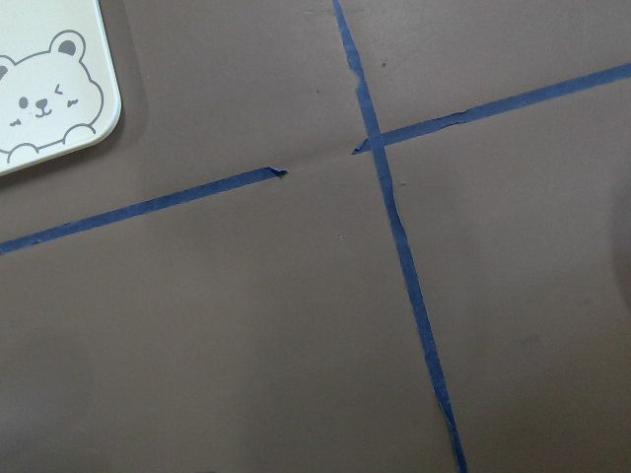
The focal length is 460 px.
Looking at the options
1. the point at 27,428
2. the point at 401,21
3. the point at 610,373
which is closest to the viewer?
the point at 610,373

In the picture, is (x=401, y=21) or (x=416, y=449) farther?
(x=401, y=21)

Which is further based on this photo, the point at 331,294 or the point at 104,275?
the point at 104,275

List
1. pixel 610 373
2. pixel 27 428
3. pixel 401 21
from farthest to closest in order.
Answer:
pixel 27 428 > pixel 401 21 > pixel 610 373

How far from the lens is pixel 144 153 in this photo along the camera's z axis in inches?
14.96

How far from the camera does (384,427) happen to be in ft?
1.110

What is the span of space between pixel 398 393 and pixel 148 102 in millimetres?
308

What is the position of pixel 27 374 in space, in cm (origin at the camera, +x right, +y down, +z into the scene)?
(-24.4, 11.8, 38.2)

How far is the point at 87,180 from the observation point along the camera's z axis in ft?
1.264

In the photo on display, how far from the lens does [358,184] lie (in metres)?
0.353

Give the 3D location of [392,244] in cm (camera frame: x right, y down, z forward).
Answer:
(5.8, 0.7, 34.6)

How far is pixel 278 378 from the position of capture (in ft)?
1.155

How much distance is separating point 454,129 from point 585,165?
9.6 cm

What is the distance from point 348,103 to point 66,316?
11.45 inches

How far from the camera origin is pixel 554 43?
13.31 inches

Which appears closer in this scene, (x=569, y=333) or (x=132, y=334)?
(x=569, y=333)

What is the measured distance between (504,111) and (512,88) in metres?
0.019

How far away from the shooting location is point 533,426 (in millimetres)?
324

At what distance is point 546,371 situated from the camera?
1.065 feet

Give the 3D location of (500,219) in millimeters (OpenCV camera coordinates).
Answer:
(135, -12, 336)

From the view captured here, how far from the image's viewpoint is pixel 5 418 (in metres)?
0.382

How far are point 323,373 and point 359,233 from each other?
0.364 ft

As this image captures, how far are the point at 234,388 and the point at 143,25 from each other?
312 millimetres
